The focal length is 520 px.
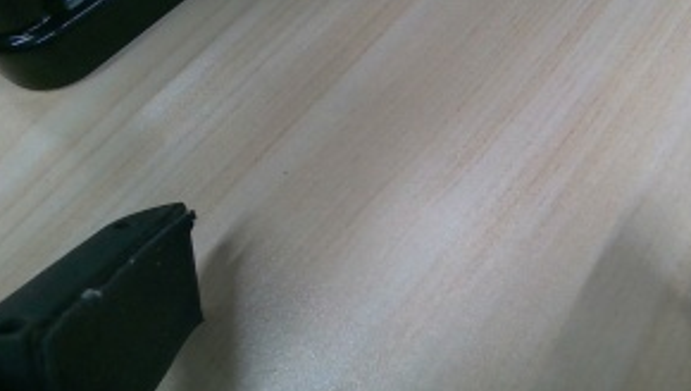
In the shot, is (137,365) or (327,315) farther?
(327,315)

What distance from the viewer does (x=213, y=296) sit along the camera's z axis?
101 millimetres

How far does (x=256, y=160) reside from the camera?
4.45 inches

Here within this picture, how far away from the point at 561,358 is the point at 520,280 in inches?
0.62

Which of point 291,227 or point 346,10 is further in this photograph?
point 346,10

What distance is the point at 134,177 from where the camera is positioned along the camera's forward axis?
113 mm

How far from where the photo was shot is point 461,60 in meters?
0.122

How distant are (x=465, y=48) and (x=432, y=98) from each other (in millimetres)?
17

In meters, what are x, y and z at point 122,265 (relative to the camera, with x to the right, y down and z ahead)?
(-0.027, 0.009, 0.067)

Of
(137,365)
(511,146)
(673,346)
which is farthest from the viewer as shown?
(511,146)

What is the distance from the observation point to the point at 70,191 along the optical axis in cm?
11.3

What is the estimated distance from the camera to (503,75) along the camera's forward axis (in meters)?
0.119

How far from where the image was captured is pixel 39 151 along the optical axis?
11.8 centimetres

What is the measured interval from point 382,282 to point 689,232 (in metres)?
0.064

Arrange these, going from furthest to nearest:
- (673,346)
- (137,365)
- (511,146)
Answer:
(511,146)
(673,346)
(137,365)

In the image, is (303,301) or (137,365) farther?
(303,301)

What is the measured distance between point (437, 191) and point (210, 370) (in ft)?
0.180

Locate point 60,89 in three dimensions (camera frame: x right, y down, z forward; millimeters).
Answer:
(-65, -24, 125)

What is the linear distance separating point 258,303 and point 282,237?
0.014 m

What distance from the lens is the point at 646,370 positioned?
0.089 m

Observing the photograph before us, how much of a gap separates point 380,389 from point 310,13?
0.297 feet

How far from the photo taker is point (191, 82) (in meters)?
0.123

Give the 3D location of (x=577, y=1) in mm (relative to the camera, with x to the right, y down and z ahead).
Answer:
(60, -51, 128)
